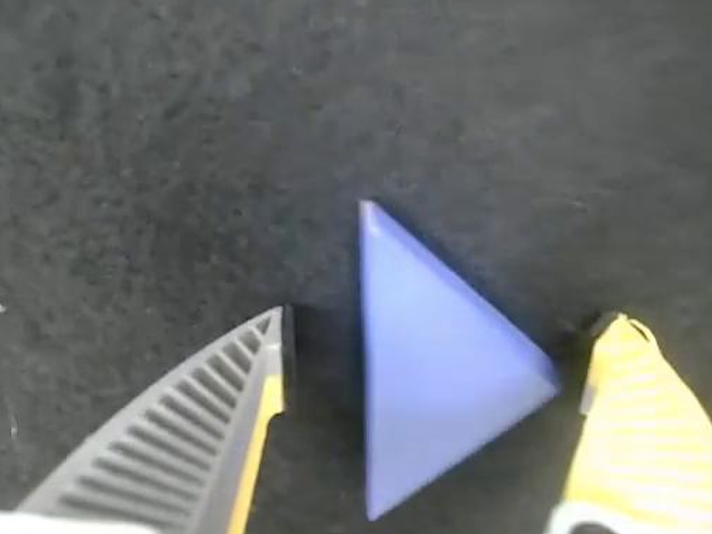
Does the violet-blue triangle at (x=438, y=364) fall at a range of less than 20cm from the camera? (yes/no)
yes
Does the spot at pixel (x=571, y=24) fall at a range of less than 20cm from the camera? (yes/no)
yes
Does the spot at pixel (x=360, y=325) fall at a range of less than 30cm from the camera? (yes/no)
yes
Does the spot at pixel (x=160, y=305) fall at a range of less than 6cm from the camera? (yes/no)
no
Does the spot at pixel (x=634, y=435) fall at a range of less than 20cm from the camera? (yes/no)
yes
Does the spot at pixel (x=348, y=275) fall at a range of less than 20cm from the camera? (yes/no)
yes
